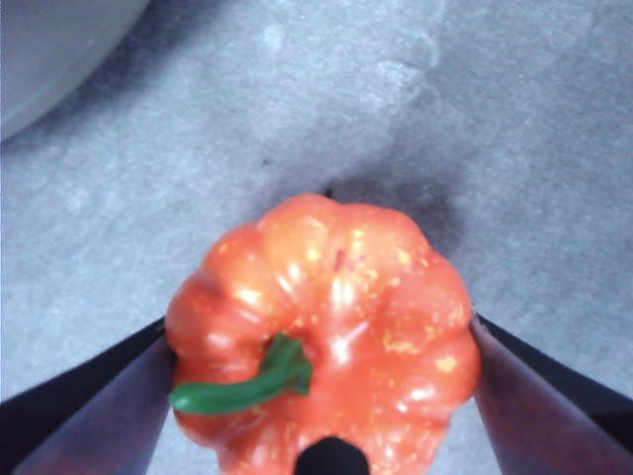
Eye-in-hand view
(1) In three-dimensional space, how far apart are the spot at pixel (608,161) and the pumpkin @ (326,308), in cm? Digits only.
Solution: 11.5
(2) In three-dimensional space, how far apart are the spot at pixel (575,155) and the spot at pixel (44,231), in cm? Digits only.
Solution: 18.6
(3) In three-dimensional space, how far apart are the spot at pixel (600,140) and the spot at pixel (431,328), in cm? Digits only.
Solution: 10.0
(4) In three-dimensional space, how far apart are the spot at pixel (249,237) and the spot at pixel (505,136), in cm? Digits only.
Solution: 9.7
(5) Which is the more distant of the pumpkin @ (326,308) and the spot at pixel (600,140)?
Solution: spot at pixel (600,140)
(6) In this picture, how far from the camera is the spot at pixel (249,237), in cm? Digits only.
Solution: 10.9
